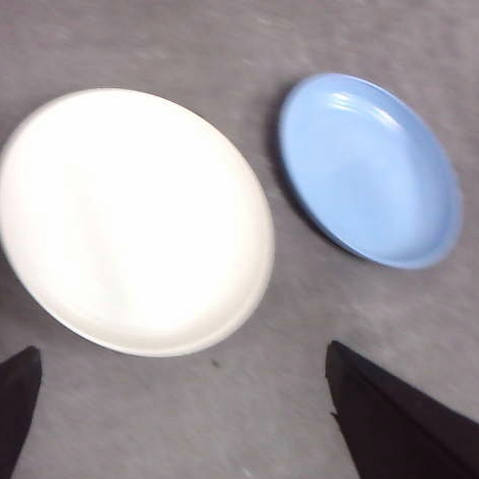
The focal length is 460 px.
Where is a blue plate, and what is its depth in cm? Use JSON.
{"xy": [369, 171], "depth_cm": 46.4}
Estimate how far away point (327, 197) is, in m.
0.430
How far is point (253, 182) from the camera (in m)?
0.388
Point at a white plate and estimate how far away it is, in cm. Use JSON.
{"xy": [135, 227], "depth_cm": 35.2}
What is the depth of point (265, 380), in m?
0.349
